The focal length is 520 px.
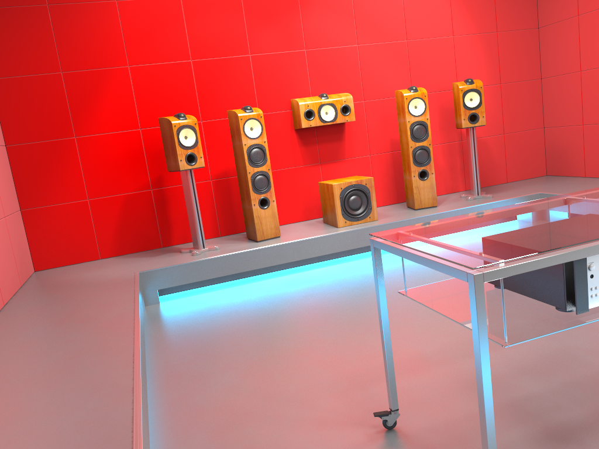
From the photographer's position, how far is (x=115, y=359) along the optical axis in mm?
2090

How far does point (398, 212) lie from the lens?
14.9 feet

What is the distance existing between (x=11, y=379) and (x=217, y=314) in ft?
4.51

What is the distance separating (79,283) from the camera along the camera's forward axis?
11.5ft

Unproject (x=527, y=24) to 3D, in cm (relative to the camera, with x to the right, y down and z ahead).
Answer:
(229, -201, 519)

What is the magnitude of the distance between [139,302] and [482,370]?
6.90ft

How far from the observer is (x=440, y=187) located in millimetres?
5126

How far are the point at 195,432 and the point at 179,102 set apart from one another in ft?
9.91

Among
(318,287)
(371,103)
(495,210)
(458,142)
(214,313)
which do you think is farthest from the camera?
(458,142)

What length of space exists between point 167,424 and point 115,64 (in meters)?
3.08

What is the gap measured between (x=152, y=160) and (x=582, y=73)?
3.99m

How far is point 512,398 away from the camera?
6.14ft

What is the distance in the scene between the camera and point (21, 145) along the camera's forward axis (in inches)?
157

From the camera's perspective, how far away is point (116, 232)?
14.0 ft

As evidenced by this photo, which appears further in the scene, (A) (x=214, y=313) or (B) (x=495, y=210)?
(A) (x=214, y=313)

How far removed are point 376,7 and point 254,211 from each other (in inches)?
88.4

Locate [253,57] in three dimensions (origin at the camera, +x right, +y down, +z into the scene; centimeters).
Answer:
(-39, -143, 443)

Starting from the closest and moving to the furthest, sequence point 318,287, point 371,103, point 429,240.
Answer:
1. point 429,240
2. point 318,287
3. point 371,103

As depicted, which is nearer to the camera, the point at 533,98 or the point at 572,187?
the point at 572,187

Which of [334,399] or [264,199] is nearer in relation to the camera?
[334,399]

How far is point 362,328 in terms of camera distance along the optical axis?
8.86 feet

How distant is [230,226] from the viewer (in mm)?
4550

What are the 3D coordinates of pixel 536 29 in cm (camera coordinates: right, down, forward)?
(239, -197, 523)
